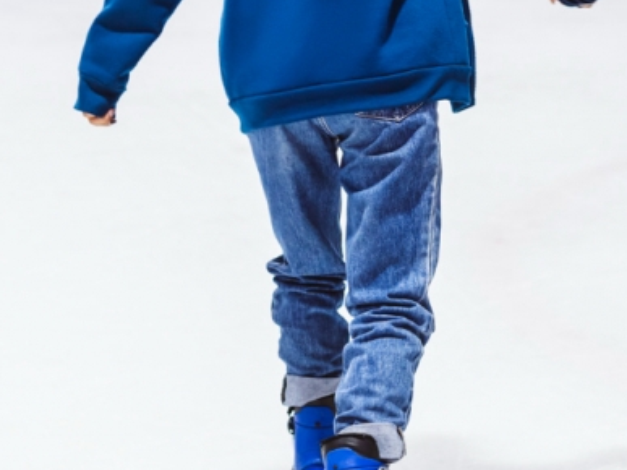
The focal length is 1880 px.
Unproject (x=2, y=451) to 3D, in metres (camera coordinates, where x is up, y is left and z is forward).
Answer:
(-0.36, 0.51, 3.17)

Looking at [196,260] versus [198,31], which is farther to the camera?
[198,31]

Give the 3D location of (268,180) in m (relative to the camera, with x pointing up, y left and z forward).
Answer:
(0.07, 0.06, 2.52)

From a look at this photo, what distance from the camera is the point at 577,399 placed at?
3313mm

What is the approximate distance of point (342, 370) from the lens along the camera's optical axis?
2.62 m

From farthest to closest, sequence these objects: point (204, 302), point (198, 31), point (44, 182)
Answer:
point (198, 31) → point (44, 182) → point (204, 302)

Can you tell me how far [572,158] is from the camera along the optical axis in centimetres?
522

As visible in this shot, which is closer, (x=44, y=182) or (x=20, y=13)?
(x=44, y=182)

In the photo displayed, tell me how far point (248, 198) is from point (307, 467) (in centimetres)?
227

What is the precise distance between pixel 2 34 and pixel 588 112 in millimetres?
2784

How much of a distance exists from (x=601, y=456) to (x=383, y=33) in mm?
971

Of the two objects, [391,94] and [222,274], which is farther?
[222,274]

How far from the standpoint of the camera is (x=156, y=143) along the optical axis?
5.58 m

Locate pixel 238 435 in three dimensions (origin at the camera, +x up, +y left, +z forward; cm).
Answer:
(-34, 12, 320)

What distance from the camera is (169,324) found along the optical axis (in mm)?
3844

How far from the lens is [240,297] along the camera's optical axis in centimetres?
402

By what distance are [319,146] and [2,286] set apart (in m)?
1.85

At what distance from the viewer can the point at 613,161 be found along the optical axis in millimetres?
5172

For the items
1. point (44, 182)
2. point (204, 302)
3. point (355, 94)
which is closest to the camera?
point (355, 94)

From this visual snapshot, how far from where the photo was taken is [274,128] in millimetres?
2456

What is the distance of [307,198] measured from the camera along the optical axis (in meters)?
2.49

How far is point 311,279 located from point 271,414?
0.77m

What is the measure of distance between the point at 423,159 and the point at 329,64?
0.18m
